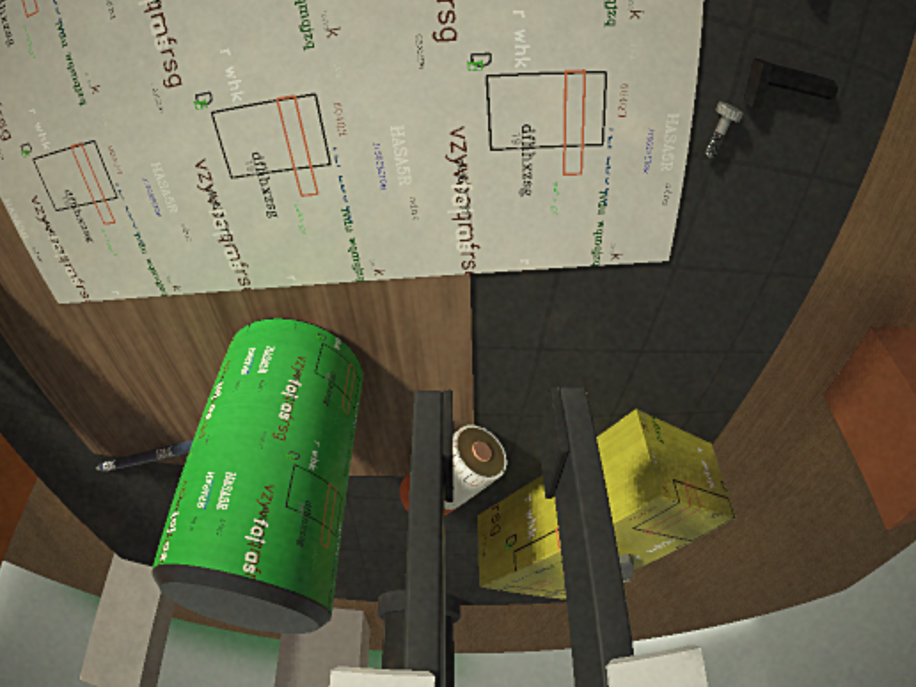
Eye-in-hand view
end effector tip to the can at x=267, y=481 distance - 9.0 centimetres
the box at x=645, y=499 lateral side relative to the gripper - right
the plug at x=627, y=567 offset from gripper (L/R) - 9.4 centimetres to the right
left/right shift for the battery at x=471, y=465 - 0.1 centimetres to the left
